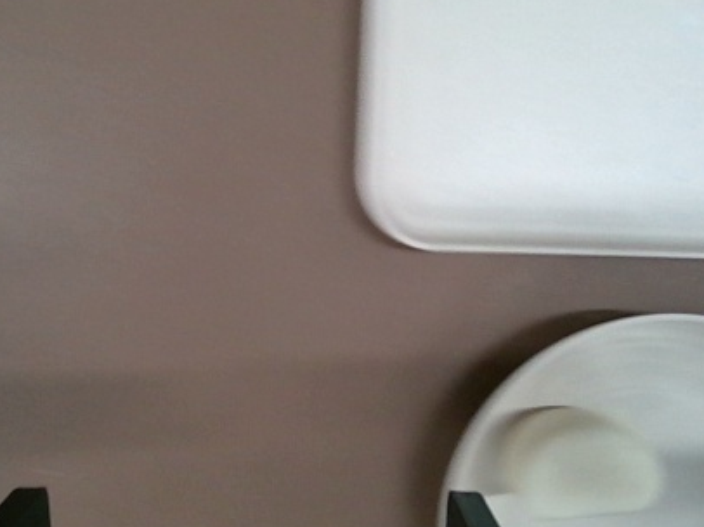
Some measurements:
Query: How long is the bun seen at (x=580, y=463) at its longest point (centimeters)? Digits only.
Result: 8.0
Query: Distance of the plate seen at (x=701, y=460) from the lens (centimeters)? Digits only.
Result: 33.3
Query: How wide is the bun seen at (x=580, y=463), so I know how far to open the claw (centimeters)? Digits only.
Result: 5.1
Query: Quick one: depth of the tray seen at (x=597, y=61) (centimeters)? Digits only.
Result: 30.6
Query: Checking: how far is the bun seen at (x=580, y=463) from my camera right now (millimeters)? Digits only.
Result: 323
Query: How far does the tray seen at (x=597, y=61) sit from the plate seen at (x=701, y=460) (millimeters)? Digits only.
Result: 203
